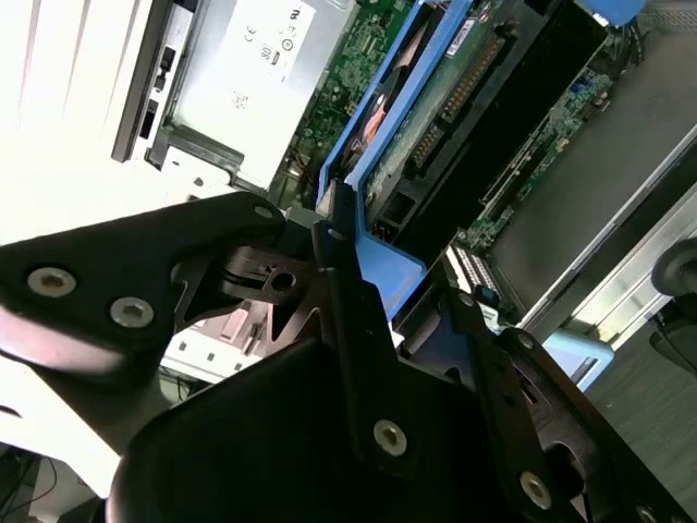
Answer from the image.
the blue carrier seen at (375, 145) depth value:
0.155 metres
viewer distance to point (264, 19):
0.254 metres
farthest of point (276, 216) and point (677, 218):
point (677, 218)
point (225, 374)/point (68, 364) farther from lens:
point (225, 374)
foreground pick, point (530, 372) vs point (546, 277):
point (530, 372)
